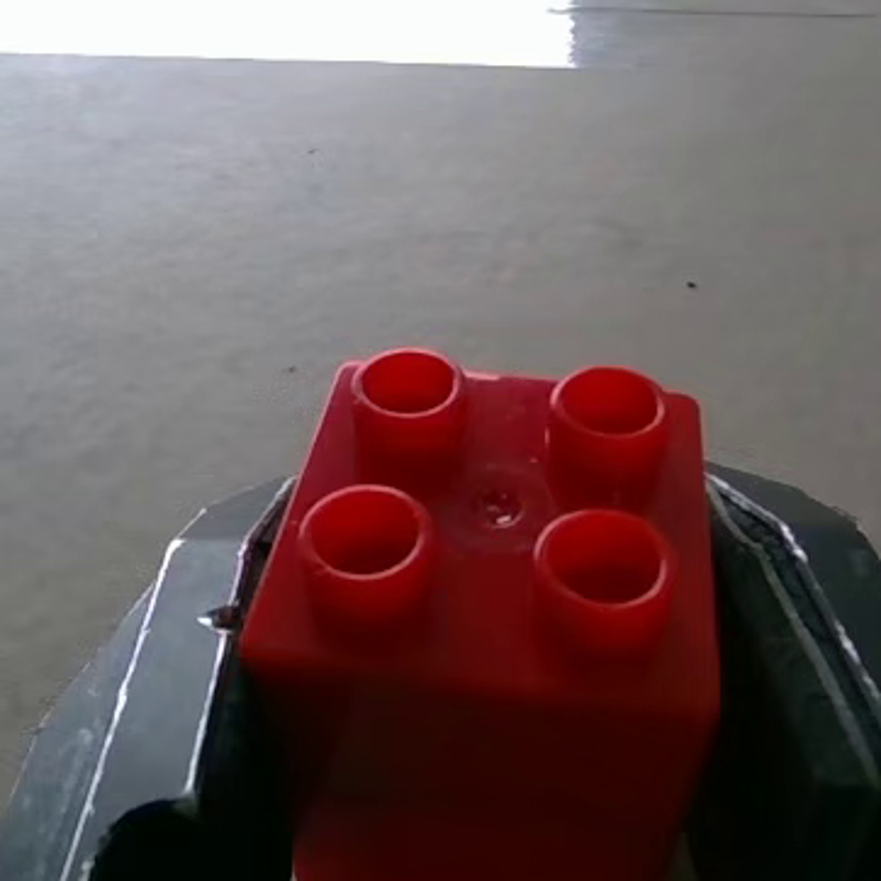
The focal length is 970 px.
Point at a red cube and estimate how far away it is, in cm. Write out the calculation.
Position in the image: (487, 636)
Edge pixels: (253, 603), (718, 669)
Apparent size = √((718 - 253)² + (669 - 603)²) = 470 px
Actual size ≈ 3.2 cm
Depth = focal length × actual size / apparent size = 970 × 3.2 / 470 = 6.6 cm
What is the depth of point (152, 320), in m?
0.152
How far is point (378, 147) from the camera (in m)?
0.188
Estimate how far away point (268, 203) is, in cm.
17.6
